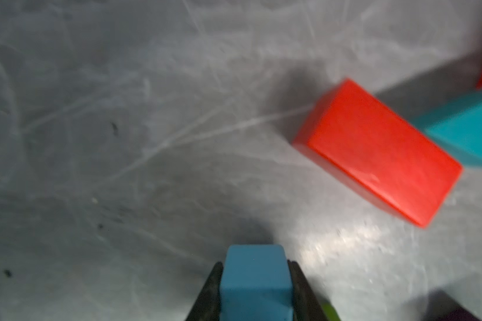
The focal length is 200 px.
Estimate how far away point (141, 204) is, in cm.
10.3
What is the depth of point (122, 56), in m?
0.100
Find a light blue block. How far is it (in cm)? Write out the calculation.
Pixel: (256, 284)
Edges: (219, 289), (292, 289)
Apparent size = 292 - 219 = 73 px
Real size ≈ 2.7 cm
Depth = focal length × real size / apparent size = 200 × 2.7 / 73 = 7.4 cm
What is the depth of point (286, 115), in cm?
10.4
